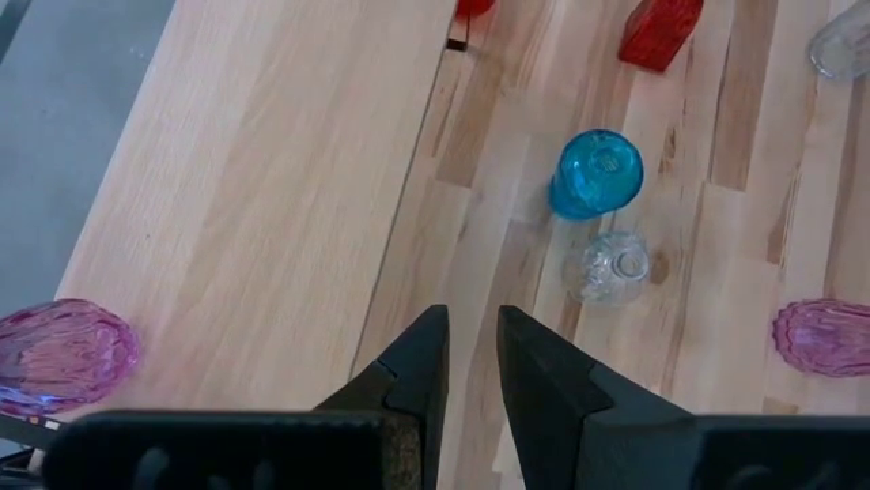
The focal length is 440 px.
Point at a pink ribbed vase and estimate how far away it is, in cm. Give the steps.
Pixel: (68, 345)
Endpoints: (69, 300), (69, 409)
Span in the image = 409 − 300 = 109 px
Real span ≈ 5.7 cm
Depth = focal length × real span ÷ span in the image = 440 × 5.7 ÷ 109 = 23.0 cm
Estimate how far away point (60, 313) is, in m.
0.228
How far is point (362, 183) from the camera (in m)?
0.290
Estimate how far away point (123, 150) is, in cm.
29.4
